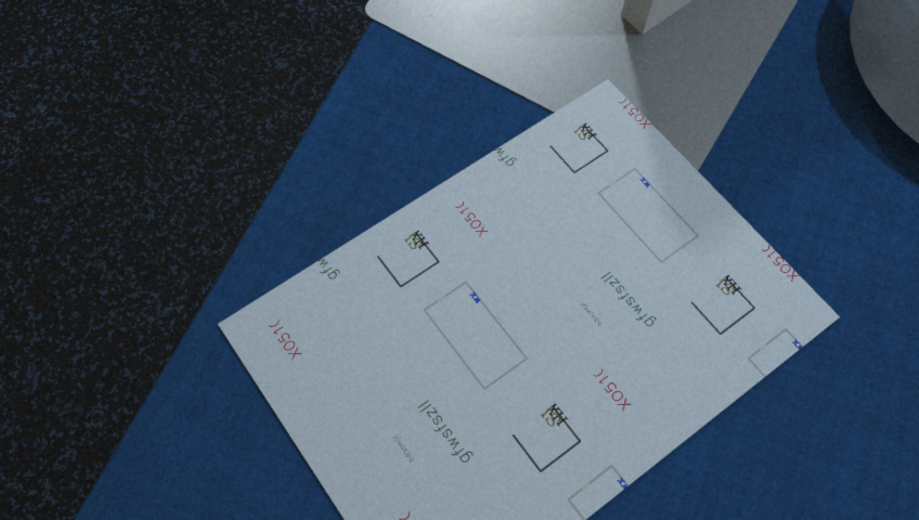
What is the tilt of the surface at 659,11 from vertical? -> About 0 deg.
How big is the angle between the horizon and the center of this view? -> About 66 deg.
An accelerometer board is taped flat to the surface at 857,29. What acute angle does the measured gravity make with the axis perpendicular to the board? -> About 14 deg.
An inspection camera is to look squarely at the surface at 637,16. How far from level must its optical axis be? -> About 0 deg.
